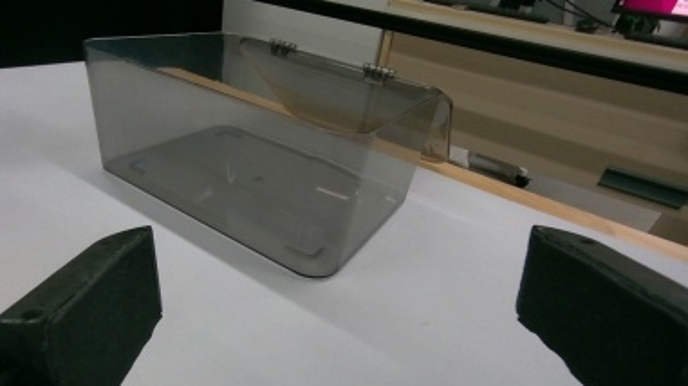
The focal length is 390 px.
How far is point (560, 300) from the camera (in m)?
0.08
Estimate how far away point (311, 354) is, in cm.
19.8
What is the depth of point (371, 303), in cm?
23.5
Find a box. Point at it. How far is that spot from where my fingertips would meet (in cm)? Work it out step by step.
Where the fingertips would meet: pixel (335, 239), depth ≈ 11.2 cm
Box: pixel (269, 136), depth ≈ 21.4 cm
Forward = object depth - fingertip depth = 21.4 - 11.2 = 10.2 cm
Right of the fingertips ≈ -2.8 cm
Down from the fingertips ≈ -5.0 cm
Distance = √(forward² + right² + down²) = √(10.2² + (-2.8)² + (-5.0)²) = 11.7 cm
